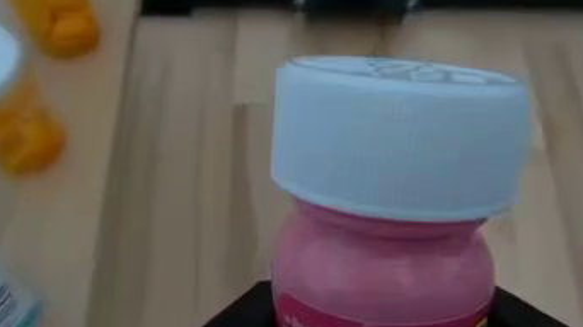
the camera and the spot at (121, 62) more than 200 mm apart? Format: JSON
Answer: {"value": true}
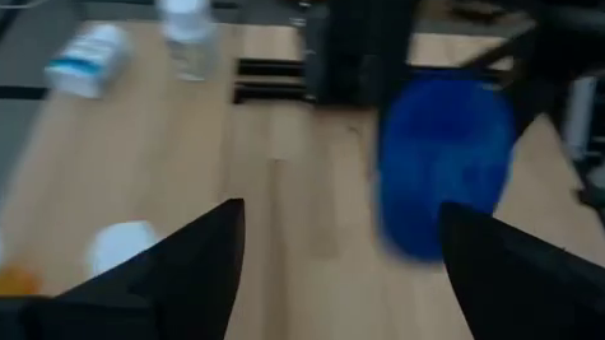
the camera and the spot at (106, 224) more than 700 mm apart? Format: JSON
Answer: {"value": false}
